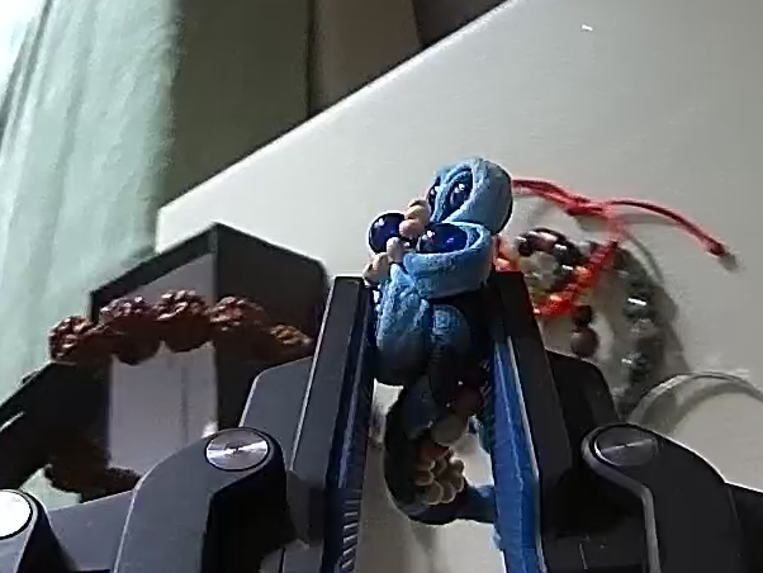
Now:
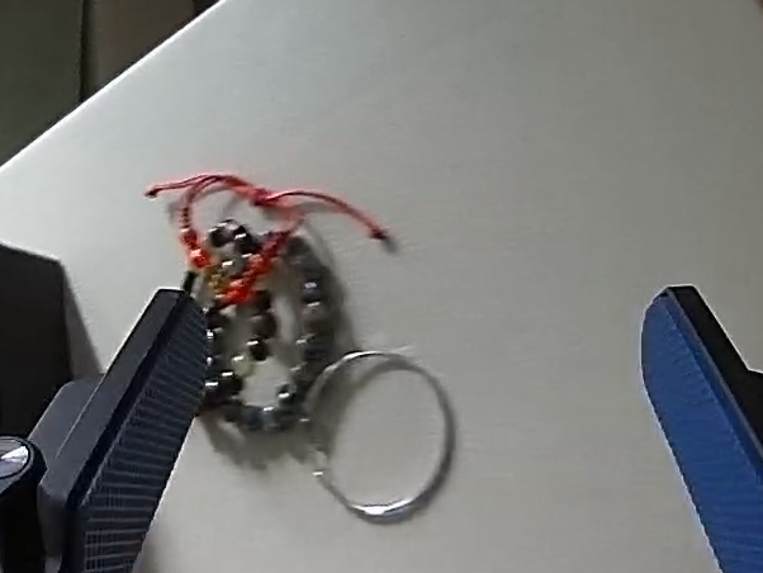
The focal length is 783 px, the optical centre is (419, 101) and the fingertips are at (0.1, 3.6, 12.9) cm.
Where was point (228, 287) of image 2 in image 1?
[545, 300]
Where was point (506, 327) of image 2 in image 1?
out of view
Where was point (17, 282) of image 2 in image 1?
[277, 279]
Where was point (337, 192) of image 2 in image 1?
[669, 203]
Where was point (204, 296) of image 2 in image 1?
[515, 309]
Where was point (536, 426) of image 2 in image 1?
out of view
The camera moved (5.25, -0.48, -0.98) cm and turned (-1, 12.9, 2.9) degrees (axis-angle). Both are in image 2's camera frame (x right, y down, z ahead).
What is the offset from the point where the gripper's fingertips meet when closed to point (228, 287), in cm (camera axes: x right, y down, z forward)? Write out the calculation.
In image 1: (545, 300)
Lens distortion: too large to triangulate
Estimated depth ≈ 25.2 cm
Right of the camera ≈ -6.4 cm
Down from the camera ≈ 6.2 cm
From the fingertips = (right, down, depth) - fingertips = (-6.4, 6.2, 25.2) - (0.1, 3.6, 12.9) = (-6.5, 2.6, 12.3) cm
Would closing now pinch that exact spot? no
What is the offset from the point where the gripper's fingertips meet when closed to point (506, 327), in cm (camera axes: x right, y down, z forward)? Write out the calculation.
In image 1: out of view, so can't triangulate
Estimated depth ≈ 21.3 cm
Right of the camera ≈ 2.4 cm
Down from the camera ≈ 6.4 cm
From the fingertips = (right, down, depth) - fingertips = (2.4, 6.4, 21.3) - (0.1, 3.6, 12.9) = (2.3, 2.8, 8.4) cm
Would closing now pinch that exact spot? no
